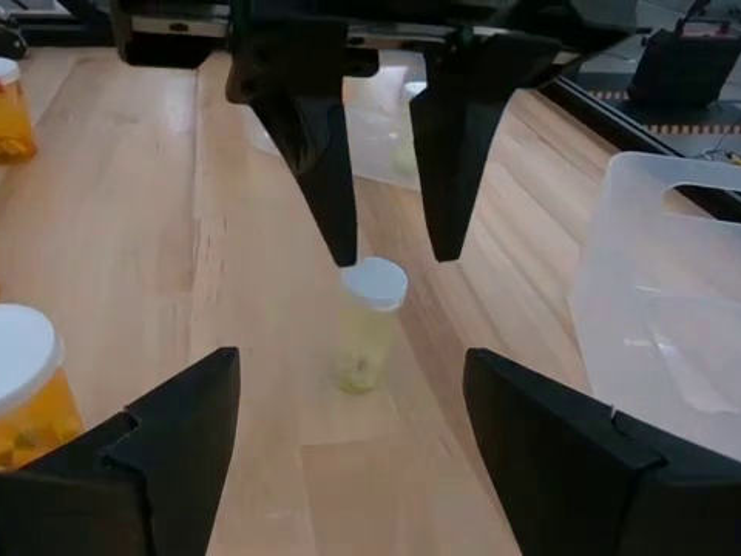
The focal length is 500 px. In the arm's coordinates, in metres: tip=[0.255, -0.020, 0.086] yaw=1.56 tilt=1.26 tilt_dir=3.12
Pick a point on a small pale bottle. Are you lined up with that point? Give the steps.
Small pale bottle: at (365, 323)
Where the gripper would land, going straight down: below the image
Gap right in the image ≈ 0.016 m
Gap up in the image ≈ 0.082 m
Image right, in the arm's axes = (cos(yaw), sin(yaw)) = (cos(1.56), sin(1.56)) = (0.011, 1.000)
Image up, in the arm's axes = (-sin(yaw), cos(yaw)) = (-1.000, 0.011)
Move = gap right × image right + gap up × image up = 0.016 × (0.011, 1.000) + 0.082 × (-1.000, 0.011) = (-0.082, 0.017) m
New position = tip + move = (0.255, -0.020) + (-0.082, 0.017) = (0.173, -0.003) m
Distance to move = √((-0.082)² + 0.017²) = 0.084 m
Lined up (within 0.02 m)? 0.084 ≥ 0.02, so no
